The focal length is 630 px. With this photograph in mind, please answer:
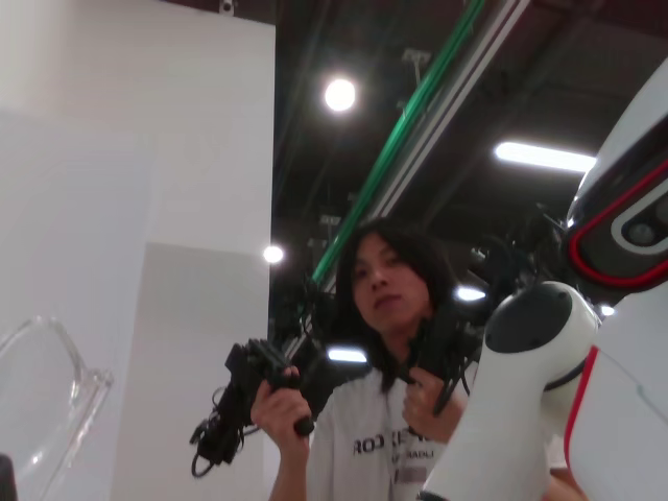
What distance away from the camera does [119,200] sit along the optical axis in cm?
91.4

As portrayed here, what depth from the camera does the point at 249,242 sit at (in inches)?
80.50

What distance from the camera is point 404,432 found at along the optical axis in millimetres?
1079

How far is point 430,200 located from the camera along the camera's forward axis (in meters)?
5.081

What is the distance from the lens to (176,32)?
7.796ft

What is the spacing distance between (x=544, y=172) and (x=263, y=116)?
3.052 m

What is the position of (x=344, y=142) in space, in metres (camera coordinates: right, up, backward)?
(0.121, 0.760, -4.343)

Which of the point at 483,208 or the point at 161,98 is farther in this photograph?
the point at 483,208

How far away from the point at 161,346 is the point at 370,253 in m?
0.852

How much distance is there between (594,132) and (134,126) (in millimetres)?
3613

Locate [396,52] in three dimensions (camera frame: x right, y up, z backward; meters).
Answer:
(0.405, 1.183, -3.759)

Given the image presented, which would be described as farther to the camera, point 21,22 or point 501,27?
point 501,27

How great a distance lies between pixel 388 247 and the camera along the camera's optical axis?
3.918 feet

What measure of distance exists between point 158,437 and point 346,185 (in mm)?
3286

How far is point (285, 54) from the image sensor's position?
3.681 m

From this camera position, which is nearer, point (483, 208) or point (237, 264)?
point (237, 264)

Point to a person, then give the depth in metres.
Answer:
(391, 397), 1.132 metres

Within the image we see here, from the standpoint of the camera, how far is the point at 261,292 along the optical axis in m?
1.972
